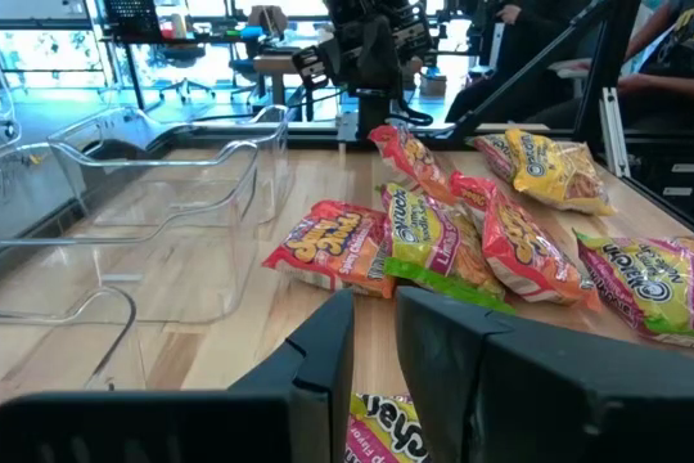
What's the distance to the green-edged packet at (665, 286) from the camera position?

About 33.2 cm.

quick check: the green-edged packet at (665, 286) left or right of the tool tip

Right.

